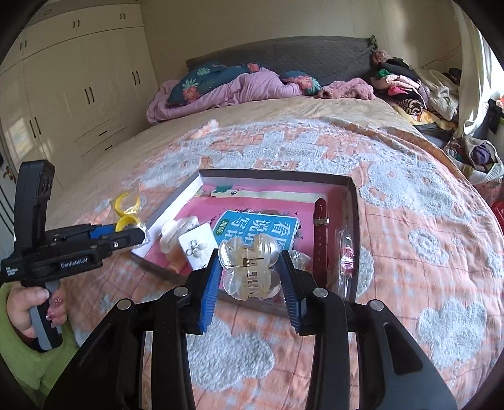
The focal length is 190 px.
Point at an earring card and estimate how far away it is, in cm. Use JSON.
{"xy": [197, 244], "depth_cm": 21.0}
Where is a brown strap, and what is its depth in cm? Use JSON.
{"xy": [320, 239], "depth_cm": 17.9}
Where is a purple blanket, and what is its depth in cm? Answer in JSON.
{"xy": [236, 85], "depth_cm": 128.4}
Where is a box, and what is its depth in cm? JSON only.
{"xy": [354, 221], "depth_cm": 22.3}
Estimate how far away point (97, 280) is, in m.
0.245
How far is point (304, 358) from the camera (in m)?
0.140
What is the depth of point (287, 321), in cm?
17.5
